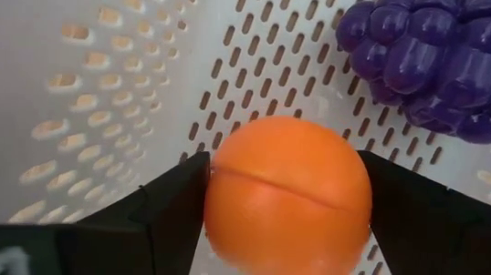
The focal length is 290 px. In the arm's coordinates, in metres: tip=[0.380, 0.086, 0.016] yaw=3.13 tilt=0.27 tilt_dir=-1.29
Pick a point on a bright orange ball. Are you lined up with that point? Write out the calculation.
Bright orange ball: pixel (286, 199)
Spot straight below the gripper: (281, 161)
Gap right in the image ≈ 0.000 m
Gap up in the image ≈ 0.000 m
Image right, in the arm's axes = (cos(yaw), sin(yaw)) = (cos(3.13), sin(3.13)) = (-1.000, 0.012)
Image up, in the arm's axes = (-sin(yaw), cos(yaw)) = (-0.012, -1.000)
Move = gap right × image right + gap up × image up = 0.000 × (-1.000, 0.012) + 0.000 × (-0.012, -1.000) = (0.000, 0.000) m
Target = tip + move = (0.380, 0.086) + (0.000, 0.000) = (0.380, 0.086) m
Distance to move = √(0.000² + 0.000²) = 0.000 m
Lined up (within 0.02 m)? 0.000 < 0.02, so yes
